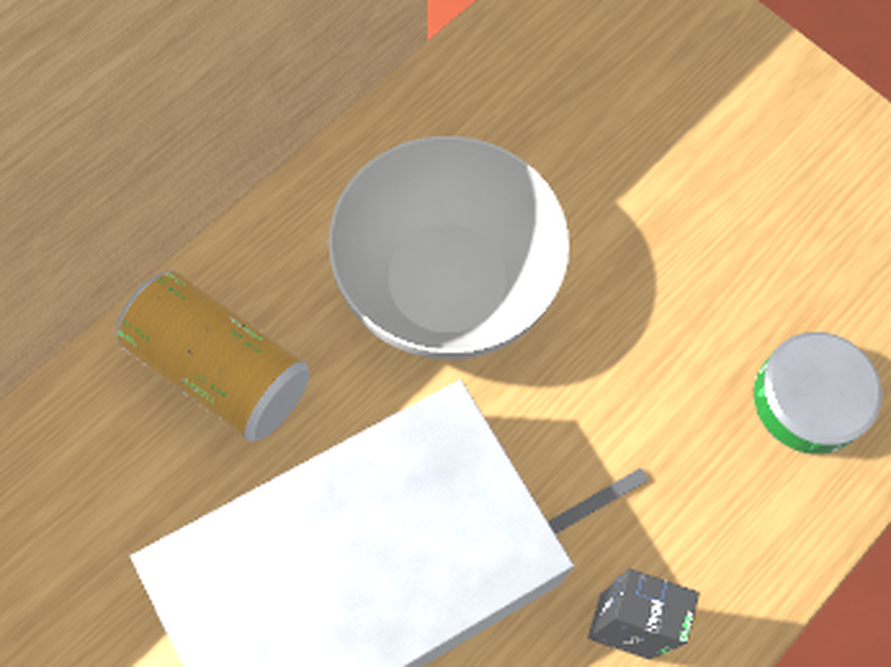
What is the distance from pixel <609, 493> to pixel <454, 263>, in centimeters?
20.8
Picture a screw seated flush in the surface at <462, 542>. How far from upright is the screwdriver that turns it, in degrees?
0
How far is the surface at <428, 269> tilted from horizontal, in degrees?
0
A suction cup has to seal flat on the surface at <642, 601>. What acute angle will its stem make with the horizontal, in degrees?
90
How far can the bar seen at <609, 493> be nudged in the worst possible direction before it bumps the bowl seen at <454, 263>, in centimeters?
12.2
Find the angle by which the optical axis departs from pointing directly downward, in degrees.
21
